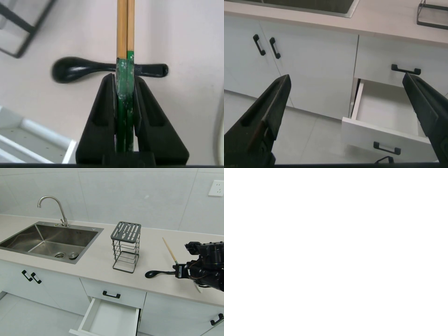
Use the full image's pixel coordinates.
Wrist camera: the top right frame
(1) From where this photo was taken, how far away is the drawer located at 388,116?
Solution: The depth is 760 millimeters.
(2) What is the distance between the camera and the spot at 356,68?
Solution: Estimated at 646 millimeters.
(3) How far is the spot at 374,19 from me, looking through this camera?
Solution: 548 millimeters from the camera.
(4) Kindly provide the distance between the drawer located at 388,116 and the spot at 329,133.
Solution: Around 477 millimeters.
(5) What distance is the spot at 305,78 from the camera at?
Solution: Somewhere near 788 millimeters.
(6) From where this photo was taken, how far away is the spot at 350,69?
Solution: 660 millimeters from the camera.
